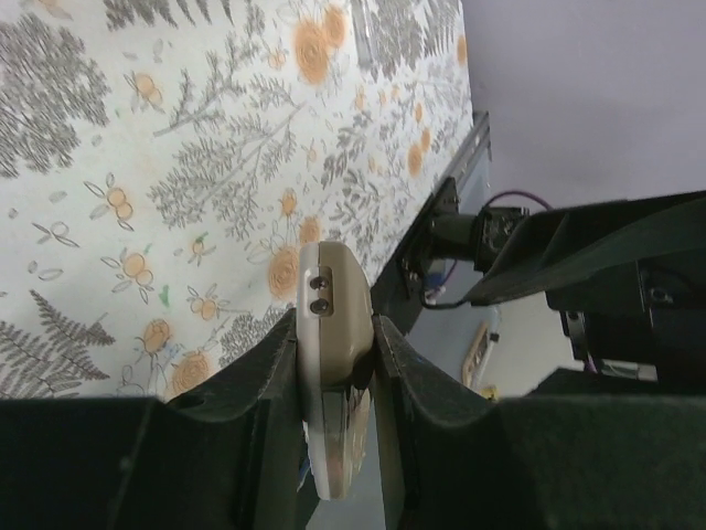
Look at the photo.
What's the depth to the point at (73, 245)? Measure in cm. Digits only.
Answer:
20.3
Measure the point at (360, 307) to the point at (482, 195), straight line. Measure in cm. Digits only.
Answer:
72.3
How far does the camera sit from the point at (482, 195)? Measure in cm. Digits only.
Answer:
78.8
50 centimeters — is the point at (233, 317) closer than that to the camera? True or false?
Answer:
true
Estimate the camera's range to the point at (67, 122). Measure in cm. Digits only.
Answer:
19.4
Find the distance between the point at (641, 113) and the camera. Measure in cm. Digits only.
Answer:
62.7
